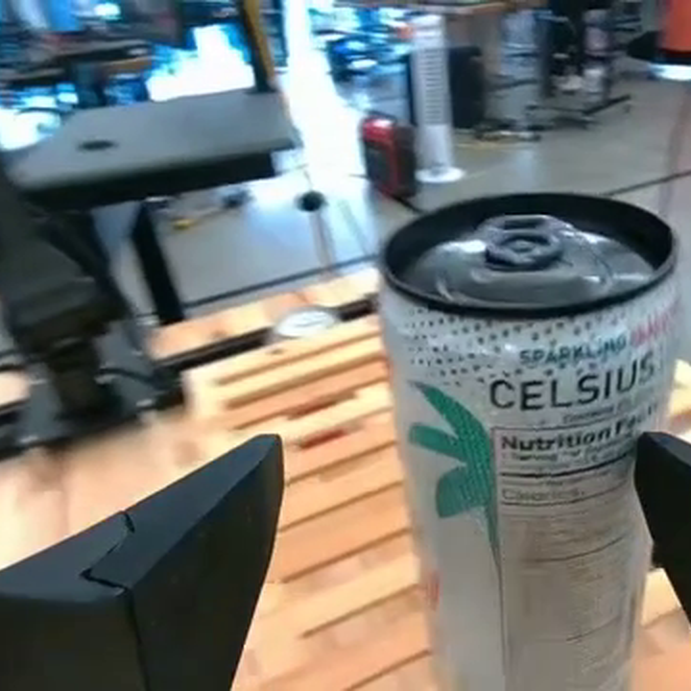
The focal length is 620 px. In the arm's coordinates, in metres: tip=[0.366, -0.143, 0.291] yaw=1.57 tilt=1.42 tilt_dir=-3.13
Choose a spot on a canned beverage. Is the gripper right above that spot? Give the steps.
Canned beverage: pixel (530, 286)
Spot straight below the gripper: (465, 456)
Error right in the image ≈ 0.013 m
Error up in the image ≈ 0.012 m
Image right, in the arm's axes = (cos(yaw), sin(yaw)) = (cos(1.57), sin(1.57)) = (0.001, 1.000)
Image up, in the arm's axes = (-sin(yaw), cos(yaw)) = (-1.000, 0.001)
Move = error right × image right + error up × image up = 0.013 × (0.001, 1.000) + 0.012 × (-1.000, 0.001) = (-0.012, 0.013) m
Target = tip + move = (0.366, -0.143) + (-0.012, 0.013) = (0.354, -0.130) m
Length of the move = √((-0.012)² + 0.013²) = 0.018 m
Lined up (within 0.02 m)? 0.018 < 0.02, so yes
